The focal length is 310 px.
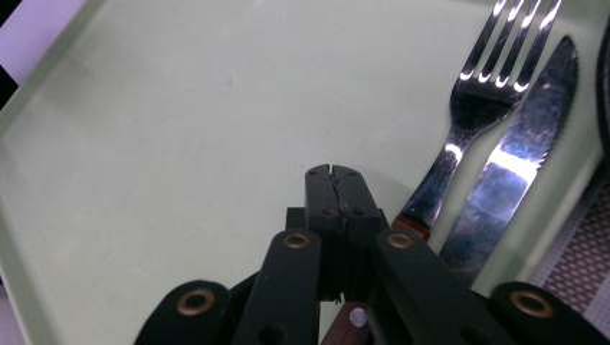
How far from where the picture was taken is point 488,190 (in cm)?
10.8

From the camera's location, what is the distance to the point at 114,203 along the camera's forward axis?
7.56 inches

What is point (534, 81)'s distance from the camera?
117mm

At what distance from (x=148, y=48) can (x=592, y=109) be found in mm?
267

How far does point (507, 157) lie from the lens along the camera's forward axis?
0.359ft

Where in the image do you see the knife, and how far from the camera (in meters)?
(522,144), 0.108 meters

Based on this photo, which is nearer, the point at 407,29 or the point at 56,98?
the point at 407,29

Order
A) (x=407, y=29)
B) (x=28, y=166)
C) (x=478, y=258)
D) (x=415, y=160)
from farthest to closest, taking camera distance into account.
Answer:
1. (x=28, y=166)
2. (x=407, y=29)
3. (x=415, y=160)
4. (x=478, y=258)

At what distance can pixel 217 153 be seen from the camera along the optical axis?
0.171 metres

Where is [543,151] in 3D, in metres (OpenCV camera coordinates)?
(0.081, -0.007, 0.105)

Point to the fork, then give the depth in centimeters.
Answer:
(479, 94), 12.2 centimeters

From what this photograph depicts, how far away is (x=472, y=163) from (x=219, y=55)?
0.529ft

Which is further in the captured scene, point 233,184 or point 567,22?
point 233,184

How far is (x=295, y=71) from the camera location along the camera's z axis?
16.9cm

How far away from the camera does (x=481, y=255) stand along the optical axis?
10.2 cm

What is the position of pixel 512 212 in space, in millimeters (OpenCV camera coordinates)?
(69, 13, 102)

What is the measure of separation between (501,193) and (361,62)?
0.281 ft

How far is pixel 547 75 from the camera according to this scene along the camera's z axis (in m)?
0.113

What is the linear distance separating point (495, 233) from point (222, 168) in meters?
0.126
